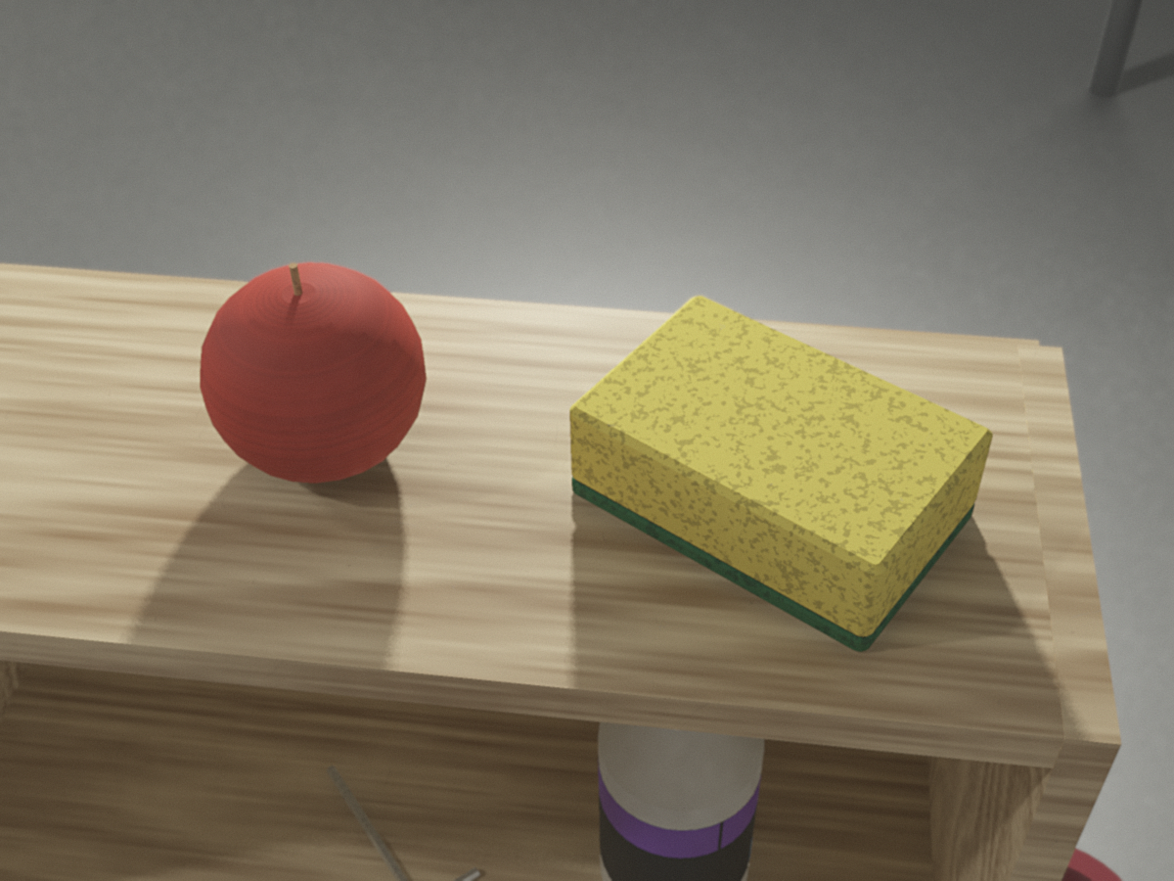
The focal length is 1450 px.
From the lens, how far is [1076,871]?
0.796 meters

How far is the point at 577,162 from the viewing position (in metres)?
1.324

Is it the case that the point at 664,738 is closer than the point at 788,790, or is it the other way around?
the point at 664,738

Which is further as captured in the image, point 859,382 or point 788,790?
point 788,790

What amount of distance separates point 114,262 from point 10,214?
129 millimetres

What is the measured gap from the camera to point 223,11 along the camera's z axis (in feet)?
5.015

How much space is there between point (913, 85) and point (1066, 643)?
1096 mm

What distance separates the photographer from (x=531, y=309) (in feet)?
1.678

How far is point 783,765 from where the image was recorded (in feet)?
2.026

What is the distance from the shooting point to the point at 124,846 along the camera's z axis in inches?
23.40

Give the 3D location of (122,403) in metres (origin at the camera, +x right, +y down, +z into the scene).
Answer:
(-0.154, -0.012, 0.480)

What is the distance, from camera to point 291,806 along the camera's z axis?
1.990 feet

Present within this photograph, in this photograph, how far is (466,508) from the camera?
17.51 inches

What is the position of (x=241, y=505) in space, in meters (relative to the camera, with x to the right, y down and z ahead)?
(-0.107, 0.020, 0.447)

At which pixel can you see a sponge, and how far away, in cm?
(779,467), 40.5 cm

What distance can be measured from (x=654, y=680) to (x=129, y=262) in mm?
948

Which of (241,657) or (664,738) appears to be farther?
(664,738)

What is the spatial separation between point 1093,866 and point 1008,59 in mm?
900
